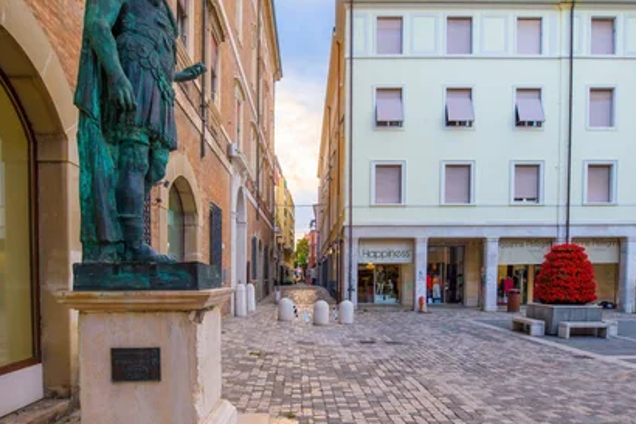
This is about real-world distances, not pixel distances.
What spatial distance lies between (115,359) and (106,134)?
1624mm

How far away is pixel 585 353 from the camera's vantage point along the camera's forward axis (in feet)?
31.5

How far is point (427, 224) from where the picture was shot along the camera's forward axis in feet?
64.4

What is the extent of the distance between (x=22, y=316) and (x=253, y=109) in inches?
715

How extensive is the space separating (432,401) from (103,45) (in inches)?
210

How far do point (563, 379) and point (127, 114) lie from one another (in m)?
7.32

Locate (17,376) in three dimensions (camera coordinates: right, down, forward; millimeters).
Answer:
(-3146, 1722, 4410)

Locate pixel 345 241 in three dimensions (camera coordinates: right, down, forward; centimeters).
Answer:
(111, 131, 1988)

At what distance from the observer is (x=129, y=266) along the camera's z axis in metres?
3.06

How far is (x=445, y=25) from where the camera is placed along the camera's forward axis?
65.3 feet

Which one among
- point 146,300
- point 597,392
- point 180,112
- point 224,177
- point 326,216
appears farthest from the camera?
point 326,216

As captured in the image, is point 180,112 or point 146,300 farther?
point 180,112

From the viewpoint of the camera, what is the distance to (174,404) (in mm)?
3041

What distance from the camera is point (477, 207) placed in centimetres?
1974

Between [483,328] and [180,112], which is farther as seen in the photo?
[483,328]

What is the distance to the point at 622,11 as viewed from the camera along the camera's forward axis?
20.5 m

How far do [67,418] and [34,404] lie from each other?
400 mm

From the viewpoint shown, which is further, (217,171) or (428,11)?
(428,11)

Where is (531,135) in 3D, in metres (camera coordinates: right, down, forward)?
(8.93, -3.20, 20.15)

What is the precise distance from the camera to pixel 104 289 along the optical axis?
9.90 feet

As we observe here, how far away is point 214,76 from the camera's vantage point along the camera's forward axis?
528 inches

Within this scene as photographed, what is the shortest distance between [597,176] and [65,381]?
21.7 metres

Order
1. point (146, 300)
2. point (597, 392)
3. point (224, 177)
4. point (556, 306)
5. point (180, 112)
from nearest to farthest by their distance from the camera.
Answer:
point (146, 300)
point (597, 392)
point (180, 112)
point (556, 306)
point (224, 177)
